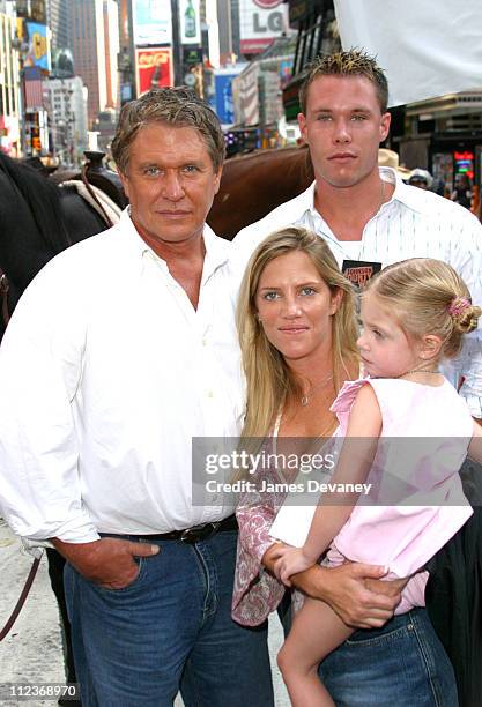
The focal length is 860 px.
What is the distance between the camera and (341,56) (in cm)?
313

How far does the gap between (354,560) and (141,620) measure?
2.11 feet

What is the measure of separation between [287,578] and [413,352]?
24.8 inches

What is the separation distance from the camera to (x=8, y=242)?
374 cm

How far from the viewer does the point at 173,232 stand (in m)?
2.34

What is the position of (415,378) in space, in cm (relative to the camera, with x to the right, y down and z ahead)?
(42, 6, 204)

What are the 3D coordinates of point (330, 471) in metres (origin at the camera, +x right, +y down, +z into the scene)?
(0.23, 0.30, 2.18)

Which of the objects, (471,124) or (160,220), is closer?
(160,220)

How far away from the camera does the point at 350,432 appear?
78.0 inches

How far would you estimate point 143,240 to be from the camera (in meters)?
2.41

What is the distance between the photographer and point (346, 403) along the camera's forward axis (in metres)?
2.10

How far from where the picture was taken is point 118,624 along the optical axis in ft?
7.61

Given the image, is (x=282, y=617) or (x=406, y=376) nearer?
(x=406, y=376)

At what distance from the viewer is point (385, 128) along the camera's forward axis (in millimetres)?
3316

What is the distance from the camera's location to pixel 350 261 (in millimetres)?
3057

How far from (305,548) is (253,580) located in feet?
0.98

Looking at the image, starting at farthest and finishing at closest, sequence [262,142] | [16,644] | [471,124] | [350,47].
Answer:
[262,142] → [471,124] → [16,644] → [350,47]

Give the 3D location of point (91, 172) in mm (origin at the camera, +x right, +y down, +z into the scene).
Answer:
(-963, -1168, 5523)

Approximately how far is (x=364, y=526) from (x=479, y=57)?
2.20 m

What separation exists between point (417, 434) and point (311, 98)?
5.50 ft

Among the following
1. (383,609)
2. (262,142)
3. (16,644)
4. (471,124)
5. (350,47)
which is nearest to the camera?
(383,609)

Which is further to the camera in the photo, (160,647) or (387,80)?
(387,80)

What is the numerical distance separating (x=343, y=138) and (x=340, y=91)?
19 cm
